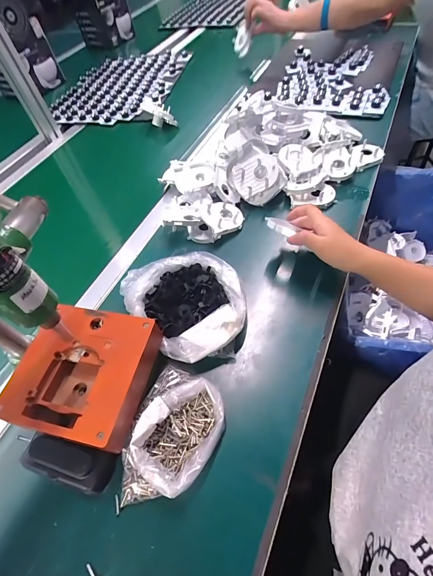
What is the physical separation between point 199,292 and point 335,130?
1.498ft

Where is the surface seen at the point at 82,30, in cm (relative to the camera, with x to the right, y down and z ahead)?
(-49.0, -94.7, 114.1)

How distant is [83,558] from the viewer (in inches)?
12.52

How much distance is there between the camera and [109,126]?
2.799 ft

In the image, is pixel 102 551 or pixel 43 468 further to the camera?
pixel 43 468

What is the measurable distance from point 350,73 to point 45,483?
106.1cm

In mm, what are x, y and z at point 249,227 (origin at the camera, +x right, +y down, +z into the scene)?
(60, -110, 569)

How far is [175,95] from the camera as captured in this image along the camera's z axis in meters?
1.059

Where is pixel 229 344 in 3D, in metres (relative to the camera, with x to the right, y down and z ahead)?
(0.018, 0.076, 0.417)

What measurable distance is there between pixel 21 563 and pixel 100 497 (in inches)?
3.75

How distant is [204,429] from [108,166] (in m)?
0.841

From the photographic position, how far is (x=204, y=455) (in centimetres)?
34.9

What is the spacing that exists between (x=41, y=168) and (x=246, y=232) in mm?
684

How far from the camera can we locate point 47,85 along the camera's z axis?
1.017 m

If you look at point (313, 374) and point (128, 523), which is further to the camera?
point (313, 374)

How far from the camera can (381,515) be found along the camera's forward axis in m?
0.246

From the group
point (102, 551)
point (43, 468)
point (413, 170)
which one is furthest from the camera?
point (413, 170)

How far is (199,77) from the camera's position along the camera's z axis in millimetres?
1019

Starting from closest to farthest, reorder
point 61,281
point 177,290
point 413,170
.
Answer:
1. point 177,290
2. point 413,170
3. point 61,281

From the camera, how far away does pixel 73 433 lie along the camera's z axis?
0.323m

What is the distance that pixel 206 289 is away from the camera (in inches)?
18.32

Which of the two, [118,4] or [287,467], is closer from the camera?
[287,467]

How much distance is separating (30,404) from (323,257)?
1.342 ft
